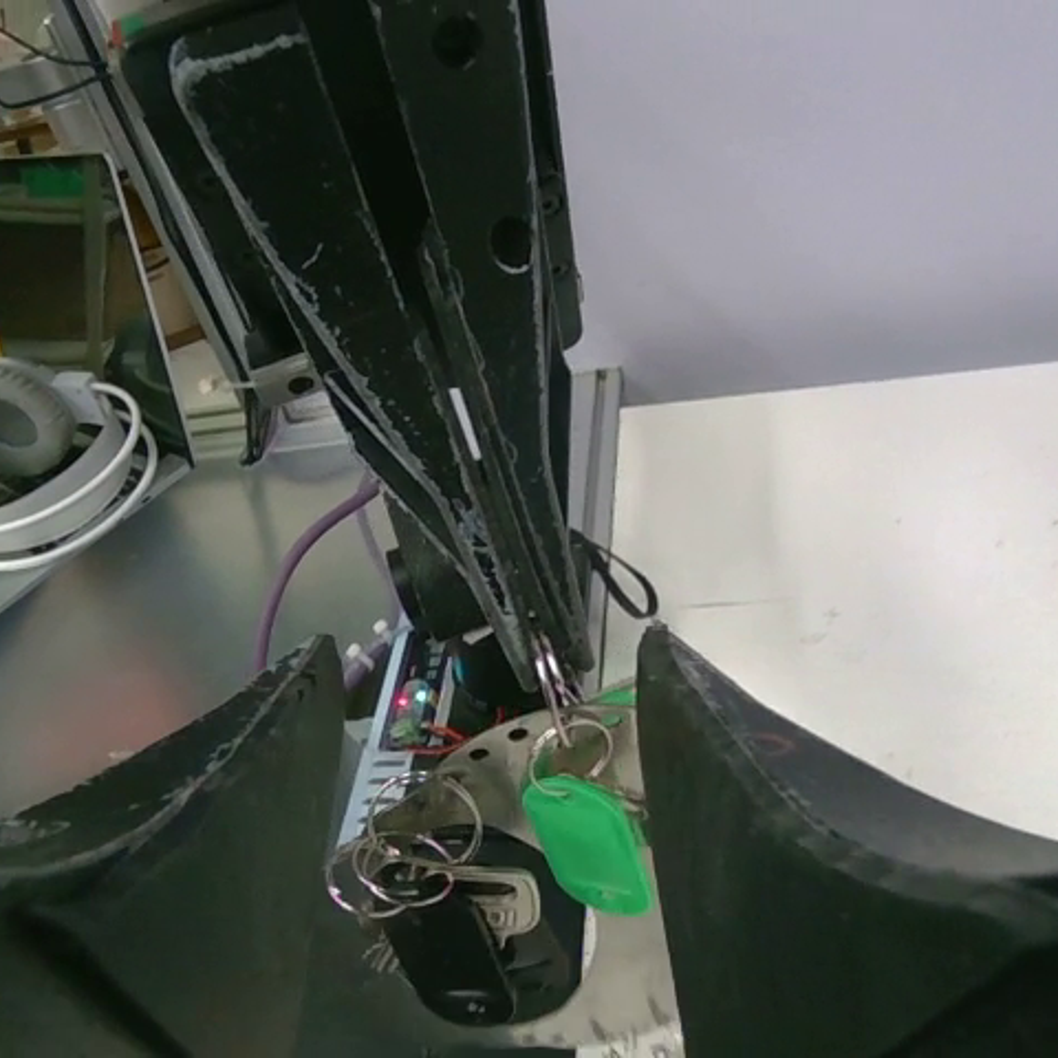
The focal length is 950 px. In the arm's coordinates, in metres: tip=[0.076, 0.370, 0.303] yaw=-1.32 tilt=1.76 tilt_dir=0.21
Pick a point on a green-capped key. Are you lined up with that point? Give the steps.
Green-capped key: at (583, 827)
Going straight down, the gripper lands at: (533, 776)
Offset right in the picture ≈ 0.007 m
Offset up in the picture ≈ -0.009 m
Picture right, in the arm's axes = (cos(yaw), sin(yaw)) = (cos(-1.32), sin(-1.32)) = (0.248, -0.969)
Picture up, in the arm's axes = (-sin(yaw), cos(yaw)) = (0.969, 0.248)
Move = offset right × picture right + offset up × picture up = 0.007 × (0.248, -0.969) + (-0.009) × (0.969, 0.248) = (-0.007, -0.009) m
Target = tip + move = (0.076, 0.370) + (-0.007, -0.009) = (0.069, 0.361) m
Distance to move = √((-0.007)² + (-0.009)²) = 0.011 m
Lined up (within 0.02 m)? 0.011 < 0.02, so yes
